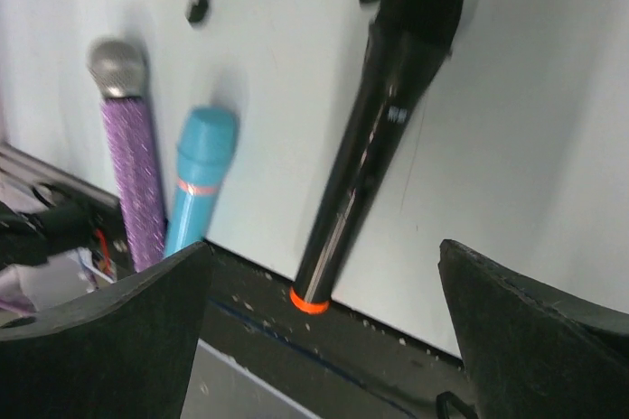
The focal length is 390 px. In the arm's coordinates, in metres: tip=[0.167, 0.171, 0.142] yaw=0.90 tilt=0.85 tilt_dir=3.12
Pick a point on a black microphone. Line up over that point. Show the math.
Black microphone: pixel (412, 30)
Going straight down, the gripper lands at: (440, 190)
Offset right in the image ~ -0.006 m
Offset up in the image ~ 0.092 m
Image right, in the arm's axes = (cos(yaw), sin(yaw)) = (cos(0.90), sin(0.90)) = (0.622, 0.783)
Image up, in the arm's axes = (-sin(yaw), cos(yaw)) = (-0.783, 0.622)
Move = offset right * image right + offset up * image up = -0.006 * (0.622, 0.783) + 0.092 * (-0.783, 0.622) = (-0.076, 0.053) m
Goal = tip + move = (0.167, 0.171) + (-0.076, 0.053) = (0.091, 0.224) m
Length of the move = sqrt((-0.076)**2 + 0.053**2) = 0.093 m
Lined up already (within 0.02 m)? 0.093 >= 0.02, so no
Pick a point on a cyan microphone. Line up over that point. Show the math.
Cyan microphone: pixel (207, 138)
Going straight down, the gripper lands at: (440, 190)
Offset right in the image ~ -0.178 m
Offset up in the image ~ 0.028 m
Image right, in the arm's axes = (cos(yaw), sin(yaw)) = (cos(0.90), sin(0.90)) = (0.622, 0.783)
Image up, in the arm's axes = (-sin(yaw), cos(yaw)) = (-0.783, 0.622)
Move = offset right * image right + offset up * image up = -0.178 * (0.622, 0.783) + 0.028 * (-0.783, 0.622) = (-0.133, -0.122) m
Goal = tip + move = (0.167, 0.171) + (-0.133, -0.122) = (0.034, 0.049) m
Length of the move = sqrt((-0.133)**2 + (-0.122)**2) = 0.180 m
Lined up already (within 0.02 m)? 0.180 >= 0.02, so no
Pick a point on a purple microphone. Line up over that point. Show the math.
Purple microphone: pixel (117, 64)
Going straight down, the gripper lands at: (440, 190)
Offset right in the image ~ -0.297 m
Offset up in the image ~ 0.093 m
Image right, in the arm's axes = (cos(yaw), sin(yaw)) = (cos(0.90), sin(0.90)) = (0.622, 0.783)
Image up, in the arm's axes = (-sin(yaw), cos(yaw)) = (-0.783, 0.622)
Move = offset right * image right + offset up * image up = -0.297 * (0.622, 0.783) + 0.093 * (-0.783, 0.622) = (-0.258, -0.175) m
Goal = tip + move = (0.167, 0.171) + (-0.258, -0.175) = (-0.091, -0.004) m
Length of the move = sqrt((-0.258)**2 + (-0.175)**2) = 0.312 m
Lined up already (within 0.02 m)? 0.312 >= 0.02, so no
